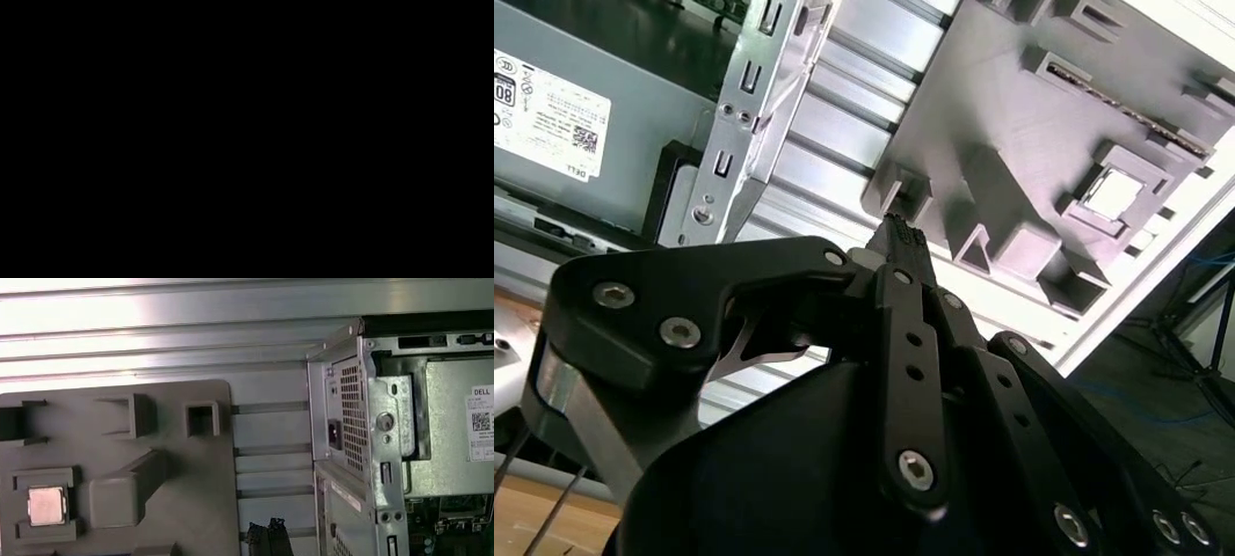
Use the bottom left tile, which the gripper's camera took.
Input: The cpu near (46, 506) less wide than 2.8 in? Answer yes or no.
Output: Yes
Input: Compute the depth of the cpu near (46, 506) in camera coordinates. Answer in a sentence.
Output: The depth of the cpu near (46, 506) is 35.0 cm.
